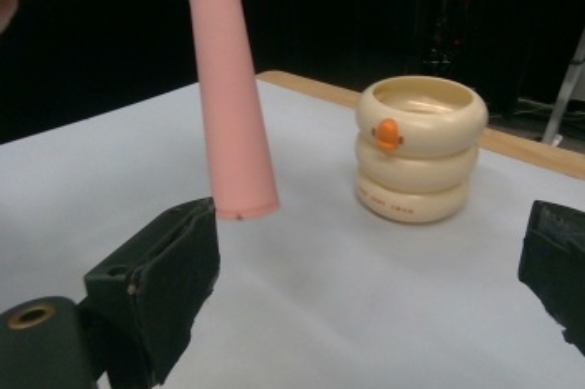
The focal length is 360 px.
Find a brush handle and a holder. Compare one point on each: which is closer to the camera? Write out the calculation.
Brush handle: pixel (231, 116), depth ≈ 14.7 cm
Holder: pixel (418, 149), depth ≈ 25.8 cm
Compare the depths: 14.7 < 25.8
Answer: brush handle
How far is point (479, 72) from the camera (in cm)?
179.0
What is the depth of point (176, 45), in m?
0.86
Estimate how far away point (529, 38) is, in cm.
141.9
